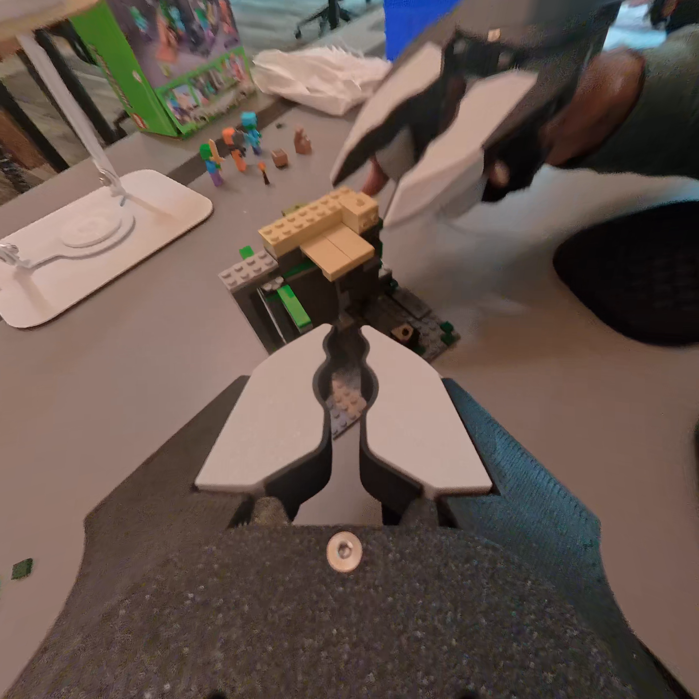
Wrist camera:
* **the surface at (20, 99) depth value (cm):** 232.7
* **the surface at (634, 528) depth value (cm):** 16.6
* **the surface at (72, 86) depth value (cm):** 105.7
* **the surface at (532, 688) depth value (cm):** 3.7
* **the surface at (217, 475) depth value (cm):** 6.4
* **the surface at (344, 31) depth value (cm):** 71.6
